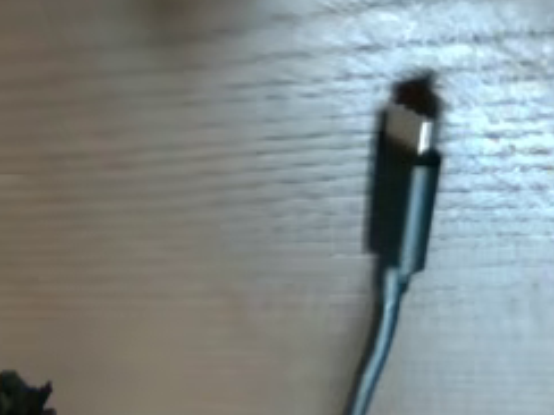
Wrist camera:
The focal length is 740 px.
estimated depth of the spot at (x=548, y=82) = 10 cm
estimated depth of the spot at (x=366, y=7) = 10 cm
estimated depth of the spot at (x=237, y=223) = 14 cm
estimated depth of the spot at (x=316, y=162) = 12 cm
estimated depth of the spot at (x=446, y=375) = 16 cm
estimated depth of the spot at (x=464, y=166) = 12 cm
